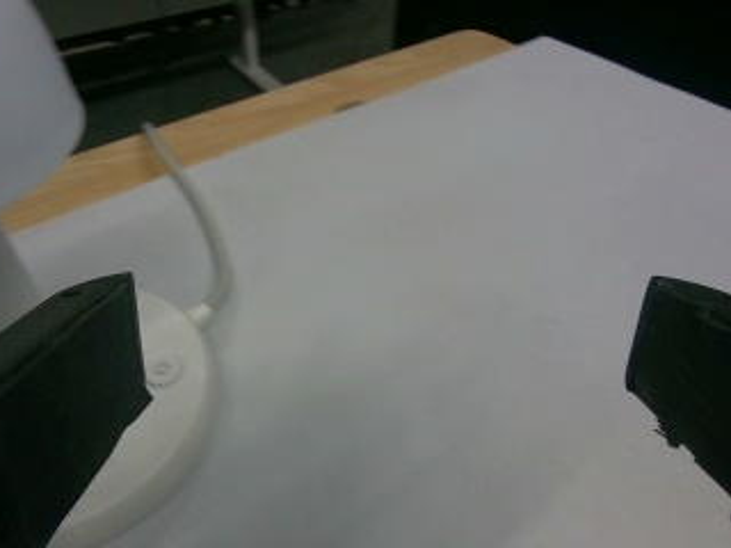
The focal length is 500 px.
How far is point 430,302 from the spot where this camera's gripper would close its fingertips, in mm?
171

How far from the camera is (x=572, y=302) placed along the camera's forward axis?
0.949 feet

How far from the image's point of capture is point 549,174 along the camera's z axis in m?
0.374

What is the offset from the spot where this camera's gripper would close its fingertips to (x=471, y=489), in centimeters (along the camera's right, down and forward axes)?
(4.2, 8.4, 9.9)

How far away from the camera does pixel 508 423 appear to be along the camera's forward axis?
0.235 m

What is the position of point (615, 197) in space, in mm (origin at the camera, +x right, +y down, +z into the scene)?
(177, -54, 360)

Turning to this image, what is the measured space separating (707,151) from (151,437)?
44.8 cm

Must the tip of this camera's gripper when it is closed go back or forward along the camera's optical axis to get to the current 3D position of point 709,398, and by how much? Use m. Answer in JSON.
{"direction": "back", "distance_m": 0.038}

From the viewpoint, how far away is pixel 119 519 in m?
0.182

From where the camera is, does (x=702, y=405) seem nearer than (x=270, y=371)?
Yes

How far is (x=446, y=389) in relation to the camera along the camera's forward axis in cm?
24.4

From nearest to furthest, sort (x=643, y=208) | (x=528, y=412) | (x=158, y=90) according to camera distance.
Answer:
1. (x=528, y=412)
2. (x=643, y=208)
3. (x=158, y=90)

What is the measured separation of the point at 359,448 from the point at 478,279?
0.417 ft

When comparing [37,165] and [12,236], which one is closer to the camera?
[37,165]

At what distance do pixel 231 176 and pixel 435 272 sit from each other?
160 millimetres

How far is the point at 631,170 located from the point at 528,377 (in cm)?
22.1

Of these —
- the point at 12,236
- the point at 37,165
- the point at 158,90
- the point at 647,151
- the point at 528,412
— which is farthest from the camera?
the point at 158,90

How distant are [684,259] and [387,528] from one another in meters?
0.252

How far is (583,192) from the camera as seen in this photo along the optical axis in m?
0.362

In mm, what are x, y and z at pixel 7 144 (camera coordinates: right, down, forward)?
(-78, -28, 103)

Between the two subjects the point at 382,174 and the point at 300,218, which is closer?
the point at 300,218

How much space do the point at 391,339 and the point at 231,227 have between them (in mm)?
128

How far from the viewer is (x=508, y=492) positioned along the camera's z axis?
21.3 centimetres

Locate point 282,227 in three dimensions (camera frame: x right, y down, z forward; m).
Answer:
(-0.054, -0.030, 0.316)

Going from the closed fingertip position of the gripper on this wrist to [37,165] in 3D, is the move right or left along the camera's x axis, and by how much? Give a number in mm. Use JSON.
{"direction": "left", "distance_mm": 79}

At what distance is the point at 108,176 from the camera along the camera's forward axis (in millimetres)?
368

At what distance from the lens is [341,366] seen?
0.249m
